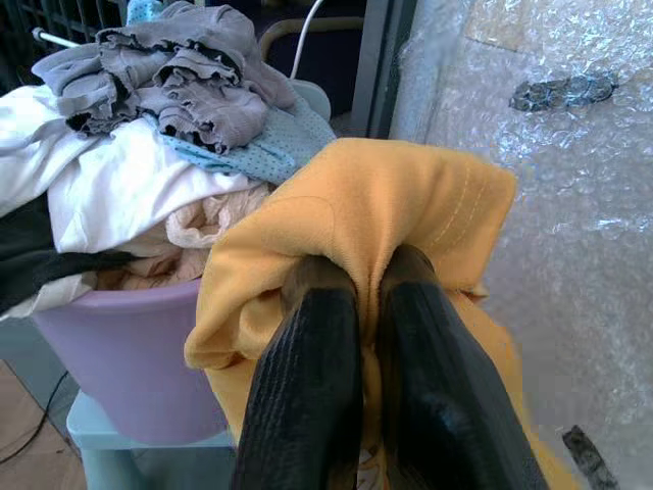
What's the camera depth reading for the spot at pixel column 108, row 111 in millimetres? Answer: 343 millimeters
What's the camera depth reading for the spot at pixel column 81, row 123 in millimetres? Answer: 345 millimeters
What's the camera depth reading for the spot at pixel column 99, row 279 in millimetres? Answer: 321 millimeters
What's the camera depth reading for the spot at pixel column 602, row 192 in millimetres? Answer: 211 millimeters
